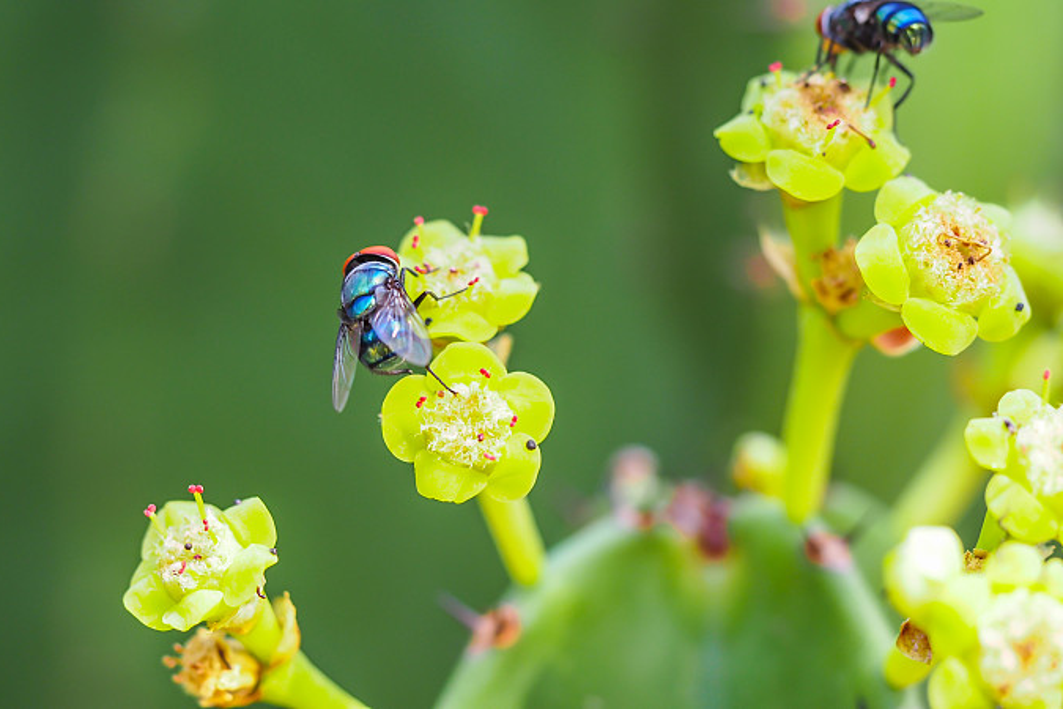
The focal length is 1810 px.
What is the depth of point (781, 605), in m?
0.11
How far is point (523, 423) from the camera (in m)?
0.09
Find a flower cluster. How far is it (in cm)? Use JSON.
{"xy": [811, 136], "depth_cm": 9.8}
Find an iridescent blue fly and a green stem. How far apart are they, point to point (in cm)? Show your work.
Iridescent blue fly: pixel (378, 322), depth ≈ 10.2 cm
Green stem: pixel (811, 364), depth ≈ 10.7 cm
Gap in the image plane ≈ 2.6 cm
Depth gap = 10.7 - 10.2 = 0.5 cm
Straight-line distance = √(gap in the image plane² + depth gap²) = √(2.6² + 0.5²) = 2.6 cm
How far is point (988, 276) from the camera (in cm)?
9.5
